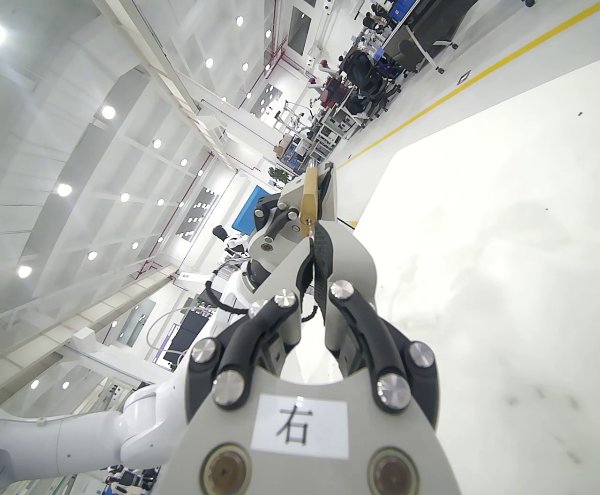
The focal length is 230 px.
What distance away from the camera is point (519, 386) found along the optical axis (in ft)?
0.499

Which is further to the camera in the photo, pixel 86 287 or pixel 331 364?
pixel 86 287

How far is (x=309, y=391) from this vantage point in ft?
0.191

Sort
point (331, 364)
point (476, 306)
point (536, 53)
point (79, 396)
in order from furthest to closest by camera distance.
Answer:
point (79, 396) → point (536, 53) → point (331, 364) → point (476, 306)

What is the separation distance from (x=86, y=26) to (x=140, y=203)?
308.1 cm

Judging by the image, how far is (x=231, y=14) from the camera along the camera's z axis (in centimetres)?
381.1

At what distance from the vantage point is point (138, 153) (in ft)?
12.461

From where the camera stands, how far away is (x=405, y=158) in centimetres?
51.5

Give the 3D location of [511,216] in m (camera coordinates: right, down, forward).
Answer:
(0.211, -0.019, 0.223)

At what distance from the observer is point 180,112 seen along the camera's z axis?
4.277 m

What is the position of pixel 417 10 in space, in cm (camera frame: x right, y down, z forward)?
(121.2, -242.1, 228.5)

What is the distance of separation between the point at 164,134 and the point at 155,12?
201.5 centimetres

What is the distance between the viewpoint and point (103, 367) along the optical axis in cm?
327.9

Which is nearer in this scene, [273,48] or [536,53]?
[536,53]

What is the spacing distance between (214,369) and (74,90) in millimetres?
3899

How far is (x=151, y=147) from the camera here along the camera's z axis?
4.037 metres

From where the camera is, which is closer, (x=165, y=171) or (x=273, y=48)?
(x=165, y=171)

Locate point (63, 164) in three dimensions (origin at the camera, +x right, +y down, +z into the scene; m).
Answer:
(-3.113, -0.896, 2.637)

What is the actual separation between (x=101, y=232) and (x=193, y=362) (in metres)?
5.219

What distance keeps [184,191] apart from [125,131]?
2.545 m

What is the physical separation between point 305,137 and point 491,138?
5.166 meters

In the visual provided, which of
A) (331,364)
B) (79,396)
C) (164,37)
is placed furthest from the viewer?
(79,396)

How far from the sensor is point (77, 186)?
297.4cm
